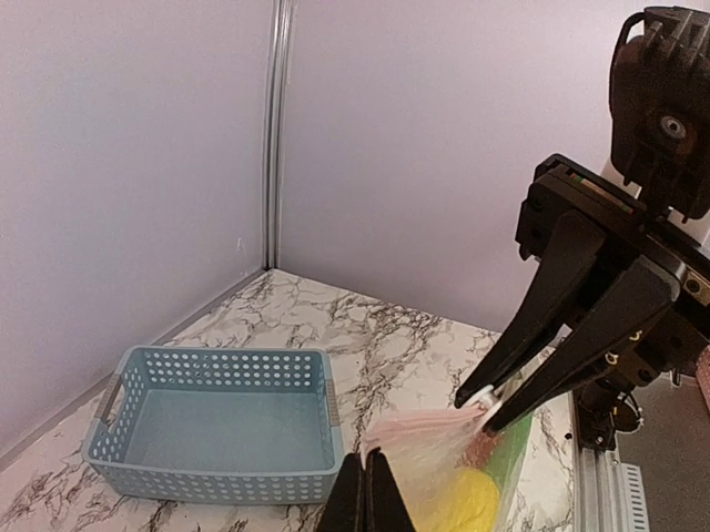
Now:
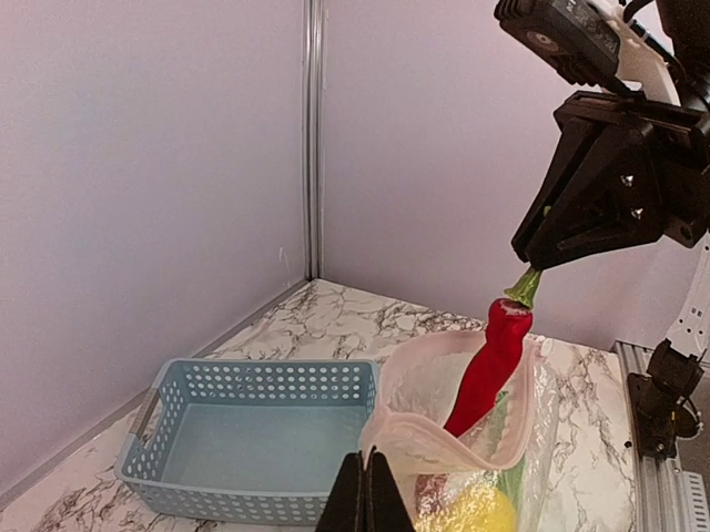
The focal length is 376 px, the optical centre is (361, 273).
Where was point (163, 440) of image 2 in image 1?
[126, 424]
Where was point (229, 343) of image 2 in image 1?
[187, 330]
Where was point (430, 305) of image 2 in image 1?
[382, 297]
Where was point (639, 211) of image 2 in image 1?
moved
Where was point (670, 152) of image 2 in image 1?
moved
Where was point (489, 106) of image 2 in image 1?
[447, 109]
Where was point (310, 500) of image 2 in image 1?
[262, 480]
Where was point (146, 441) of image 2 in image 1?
[110, 425]
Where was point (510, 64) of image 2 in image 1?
[471, 69]
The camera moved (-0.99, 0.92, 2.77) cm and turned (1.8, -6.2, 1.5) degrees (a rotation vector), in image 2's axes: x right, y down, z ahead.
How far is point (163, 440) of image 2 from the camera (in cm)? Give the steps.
In image 1: (126, 424)
Lens distortion: too large to triangulate
Estimated depth ≈ 40.4 cm
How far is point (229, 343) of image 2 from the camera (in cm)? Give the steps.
In image 1: (187, 330)
Lens distortion: too large to triangulate
Estimated depth ≈ 65.1 cm
